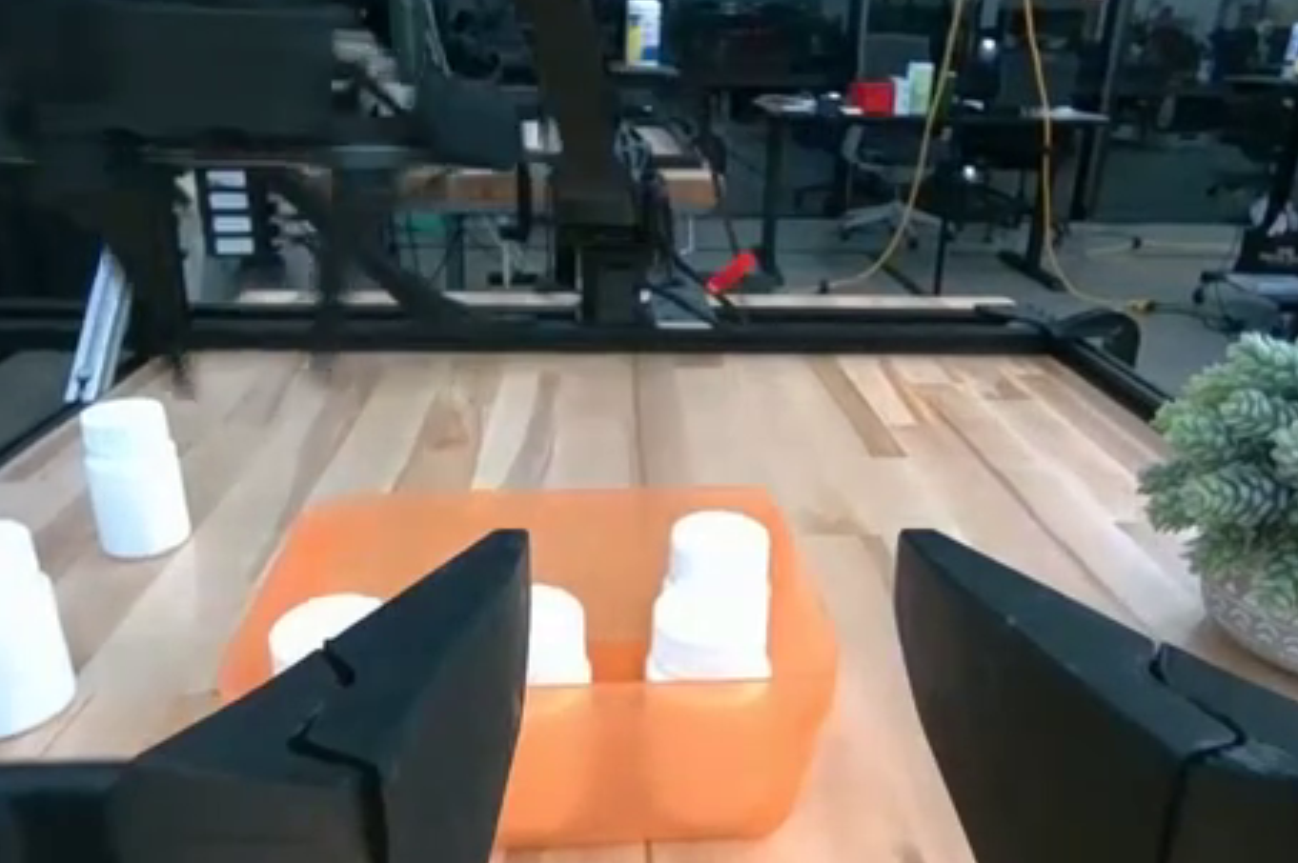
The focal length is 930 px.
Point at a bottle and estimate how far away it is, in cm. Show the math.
Location: (132, 467)
Edges: (118, 401), (149, 555)
Size in pixels = √((149 − 118)² + (555 − 401)²) = 157 px
Actual size ≈ 7.9 cm
Distance from the camera = focal length × actual size ÷ size in pixels = 930 × 7.9 ÷ 157 = 46.8 cm
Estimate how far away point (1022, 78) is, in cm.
377.4
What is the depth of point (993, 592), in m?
0.085
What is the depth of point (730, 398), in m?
0.683
